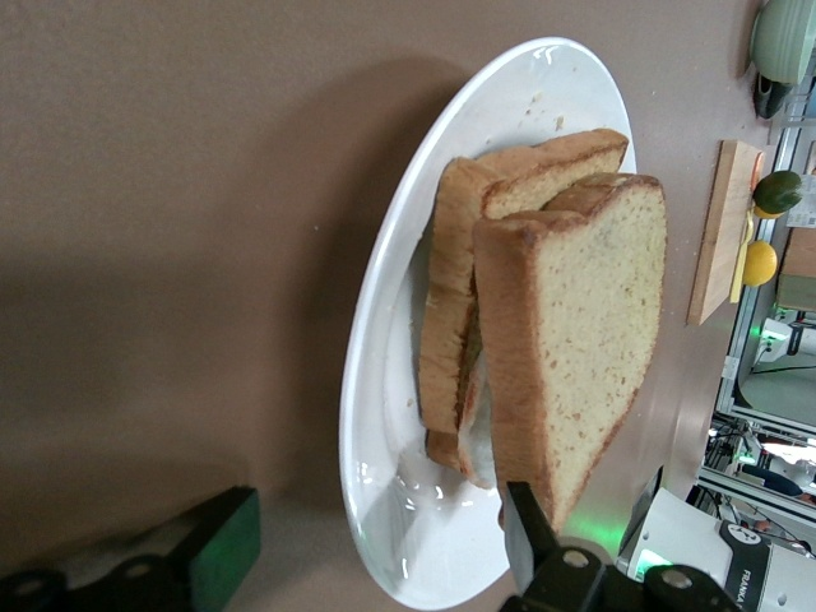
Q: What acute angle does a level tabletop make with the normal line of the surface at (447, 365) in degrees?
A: 18
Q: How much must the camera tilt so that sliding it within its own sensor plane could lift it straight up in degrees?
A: 38
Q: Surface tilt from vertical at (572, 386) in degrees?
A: 85
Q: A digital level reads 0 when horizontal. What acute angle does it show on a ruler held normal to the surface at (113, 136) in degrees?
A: 90
